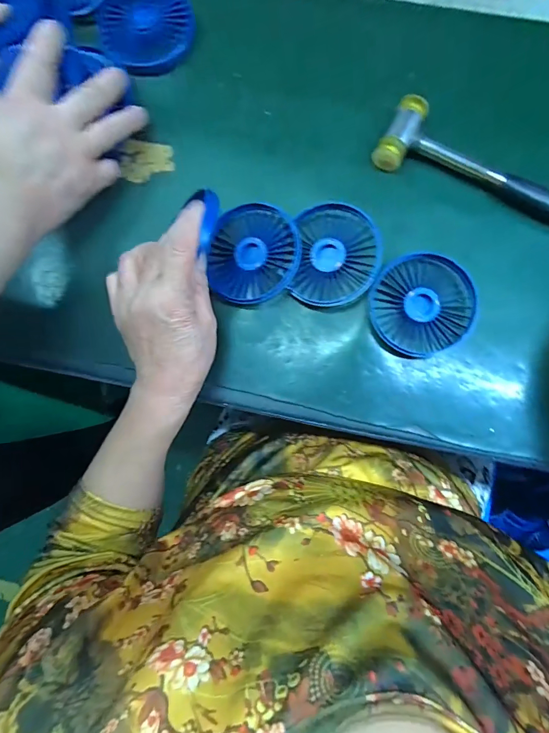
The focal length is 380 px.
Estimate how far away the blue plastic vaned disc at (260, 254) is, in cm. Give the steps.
Edge pixels: (254, 203), (254, 305)
Physical size: about 9.0 cm
Apparent size = 305 - 203 = 102 px
Depth = focal length * physical size / apparent size = 380 * 9.0 / 102 = 33.5 cm
